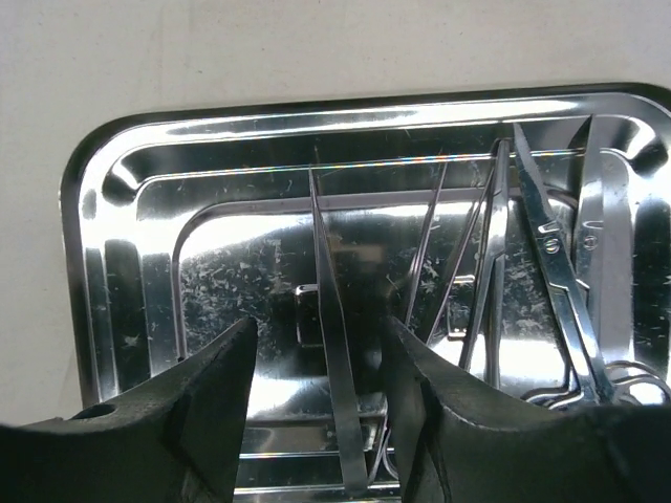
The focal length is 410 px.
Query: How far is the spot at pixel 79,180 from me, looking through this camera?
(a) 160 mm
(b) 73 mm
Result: (a)
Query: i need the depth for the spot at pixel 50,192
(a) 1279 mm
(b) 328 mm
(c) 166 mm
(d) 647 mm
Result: (c)
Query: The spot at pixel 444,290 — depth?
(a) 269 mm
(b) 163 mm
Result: (b)
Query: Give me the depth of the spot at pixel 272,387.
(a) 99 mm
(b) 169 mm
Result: (b)
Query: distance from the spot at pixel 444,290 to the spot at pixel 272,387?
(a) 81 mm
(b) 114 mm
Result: (a)
